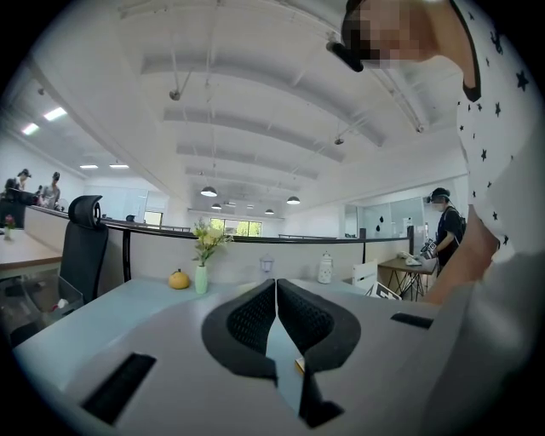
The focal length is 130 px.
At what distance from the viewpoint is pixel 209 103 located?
2.09 m

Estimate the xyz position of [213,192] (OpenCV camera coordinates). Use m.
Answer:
(-1.844, -0.721, 3.752)

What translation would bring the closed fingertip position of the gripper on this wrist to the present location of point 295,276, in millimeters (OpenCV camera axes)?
(136, 335, 664)

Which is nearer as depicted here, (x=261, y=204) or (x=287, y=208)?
(x=261, y=204)

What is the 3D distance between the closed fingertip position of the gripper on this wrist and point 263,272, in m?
0.56

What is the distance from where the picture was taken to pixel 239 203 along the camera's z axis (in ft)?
19.73

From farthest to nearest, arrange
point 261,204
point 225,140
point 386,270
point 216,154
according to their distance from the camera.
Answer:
point 261,204
point 216,154
point 225,140
point 386,270

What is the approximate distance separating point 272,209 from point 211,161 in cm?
340.1

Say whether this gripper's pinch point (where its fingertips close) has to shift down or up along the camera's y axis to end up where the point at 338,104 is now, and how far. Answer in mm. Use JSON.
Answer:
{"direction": "up", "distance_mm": 2377}

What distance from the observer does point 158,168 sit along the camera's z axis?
272.4 cm

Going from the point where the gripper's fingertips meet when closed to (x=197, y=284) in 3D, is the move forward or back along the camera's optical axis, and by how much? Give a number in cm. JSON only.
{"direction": "forward", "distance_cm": 35.9}

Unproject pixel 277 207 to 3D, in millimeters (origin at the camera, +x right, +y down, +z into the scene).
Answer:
(223, -432, 6353)

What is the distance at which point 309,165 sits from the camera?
448.5cm

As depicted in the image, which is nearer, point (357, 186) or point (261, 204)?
point (357, 186)

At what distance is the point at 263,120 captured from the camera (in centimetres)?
277.6

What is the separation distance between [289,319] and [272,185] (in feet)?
18.83

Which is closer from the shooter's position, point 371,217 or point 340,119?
point 340,119

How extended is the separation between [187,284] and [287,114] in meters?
3.45

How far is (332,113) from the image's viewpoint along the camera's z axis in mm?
2069

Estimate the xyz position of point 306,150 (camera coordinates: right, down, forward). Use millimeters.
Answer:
(1073, -2061, 3695)

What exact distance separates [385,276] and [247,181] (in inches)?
207.80

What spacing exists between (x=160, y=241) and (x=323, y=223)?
16.403 feet

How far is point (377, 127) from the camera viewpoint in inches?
87.60

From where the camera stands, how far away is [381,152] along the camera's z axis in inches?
109.84

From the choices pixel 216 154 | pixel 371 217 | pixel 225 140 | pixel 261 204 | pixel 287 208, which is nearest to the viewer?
pixel 225 140

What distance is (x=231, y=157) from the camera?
13.522 ft

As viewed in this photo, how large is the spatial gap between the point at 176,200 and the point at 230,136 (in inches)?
133.87
